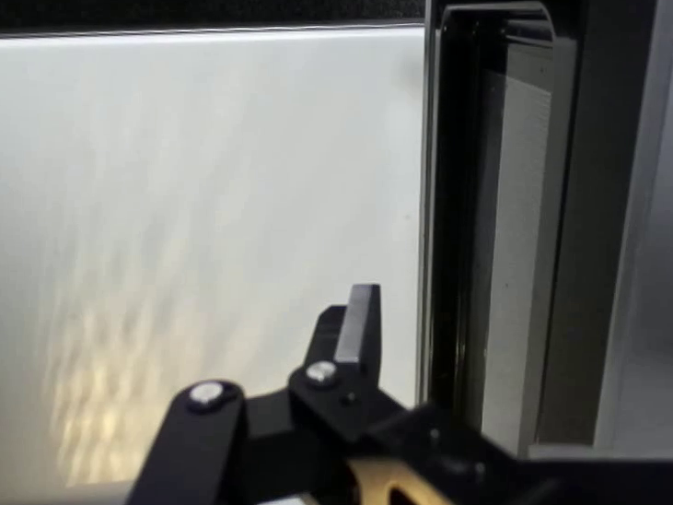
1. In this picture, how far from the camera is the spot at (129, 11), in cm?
Approximately 121.7 cm.
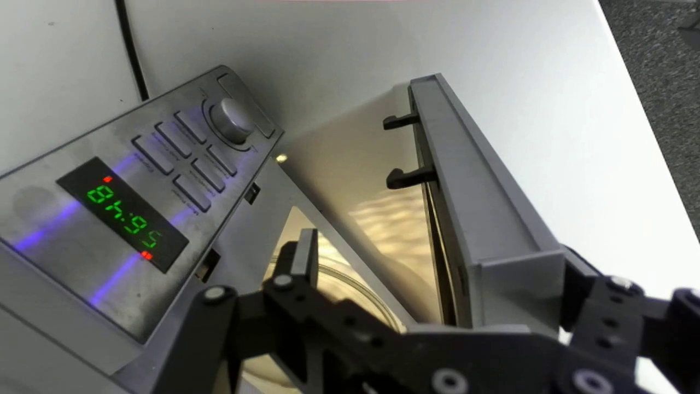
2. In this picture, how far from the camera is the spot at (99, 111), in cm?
Approximately 36.9 cm.
